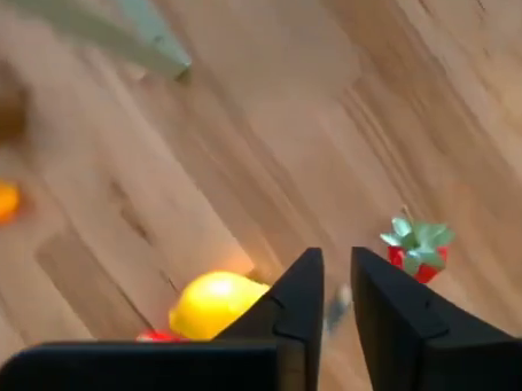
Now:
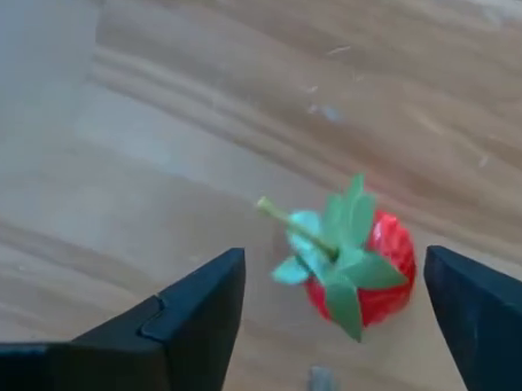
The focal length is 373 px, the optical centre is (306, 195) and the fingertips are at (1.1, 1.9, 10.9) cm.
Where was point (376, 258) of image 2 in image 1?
[438, 256]
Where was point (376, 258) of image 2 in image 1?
[438, 256]
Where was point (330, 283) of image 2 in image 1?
[410, 254]
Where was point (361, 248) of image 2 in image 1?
[434, 249]
